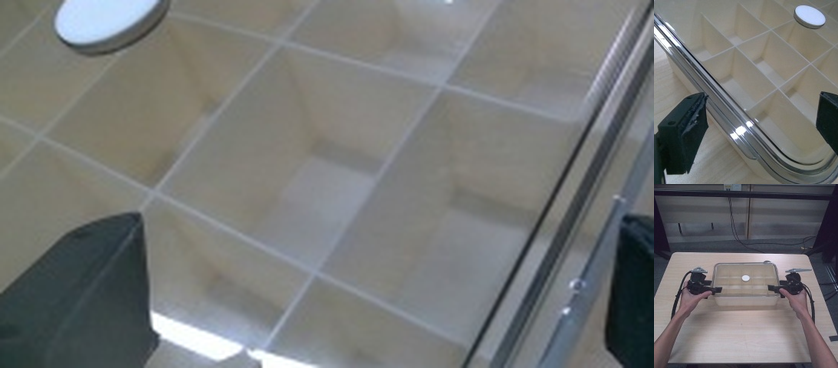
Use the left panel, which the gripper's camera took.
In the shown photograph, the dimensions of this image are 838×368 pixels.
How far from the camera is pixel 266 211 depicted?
218 millimetres

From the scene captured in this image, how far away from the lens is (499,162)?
182mm

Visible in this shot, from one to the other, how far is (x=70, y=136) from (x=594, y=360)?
176mm

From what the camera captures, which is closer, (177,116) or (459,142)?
(459,142)

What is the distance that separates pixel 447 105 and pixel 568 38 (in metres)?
0.067

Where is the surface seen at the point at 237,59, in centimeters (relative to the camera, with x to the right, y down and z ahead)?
(-3.1, -4.4, 22.0)

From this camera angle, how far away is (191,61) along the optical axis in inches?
9.36

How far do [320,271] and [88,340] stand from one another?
7.8cm

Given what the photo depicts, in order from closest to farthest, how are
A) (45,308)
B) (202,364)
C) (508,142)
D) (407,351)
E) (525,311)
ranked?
1. (45,308)
2. (525,311)
3. (407,351)
4. (508,142)
5. (202,364)

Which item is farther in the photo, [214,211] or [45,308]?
[214,211]

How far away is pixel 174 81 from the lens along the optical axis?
23.7 cm

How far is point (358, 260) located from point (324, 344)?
2.4 centimetres

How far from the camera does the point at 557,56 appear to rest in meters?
0.221

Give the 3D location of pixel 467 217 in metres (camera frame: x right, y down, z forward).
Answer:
(0.045, 0.011, 0.199)

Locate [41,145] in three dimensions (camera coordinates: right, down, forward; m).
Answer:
(-0.093, -0.013, 0.203)

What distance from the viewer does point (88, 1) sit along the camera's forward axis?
0.606 ft

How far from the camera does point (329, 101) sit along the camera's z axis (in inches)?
8.24

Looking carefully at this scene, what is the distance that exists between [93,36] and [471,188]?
0.120 metres

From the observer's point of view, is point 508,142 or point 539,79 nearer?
point 508,142

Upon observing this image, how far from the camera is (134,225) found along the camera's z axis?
0.092m

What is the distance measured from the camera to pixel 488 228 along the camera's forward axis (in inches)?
7.71

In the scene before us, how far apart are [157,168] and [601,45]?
0.164 m

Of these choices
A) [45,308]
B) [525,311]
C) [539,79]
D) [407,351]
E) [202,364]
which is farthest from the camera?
[539,79]
